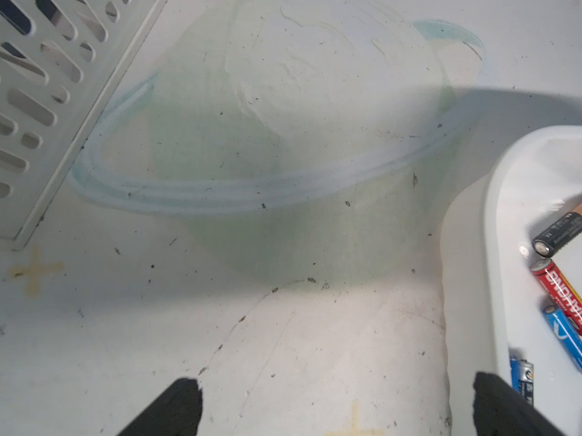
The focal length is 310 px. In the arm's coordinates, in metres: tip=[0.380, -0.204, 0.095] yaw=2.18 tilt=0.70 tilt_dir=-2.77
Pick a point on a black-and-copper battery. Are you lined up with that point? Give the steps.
Black-and-copper battery: pixel (565, 227)
Spot straight below the gripper: (308, 326)
Error right in the picture ≈ 0.159 m
Error up in the picture ≈ 0.053 m
Picture right, in the arm's axes = (cos(yaw), sin(yaw)) = (cos(2.18), sin(2.18)) = (-0.572, 0.820)
Picture up, in the arm's axes = (-sin(yaw), cos(yaw)) = (-0.820, -0.572)
Move = error right × picture right + error up × picture up = 0.159 × (-0.572, 0.820) + 0.053 × (-0.820, -0.572) = (-0.134, 0.100) m
New position = tip + move = (0.380, -0.204) + (-0.134, 0.100) = (0.246, -0.104) m
Distance to move = √((-0.134)² + 0.100²) = 0.167 m
Lined up (within 0.02 m)? 0.167 ≥ 0.02, so no
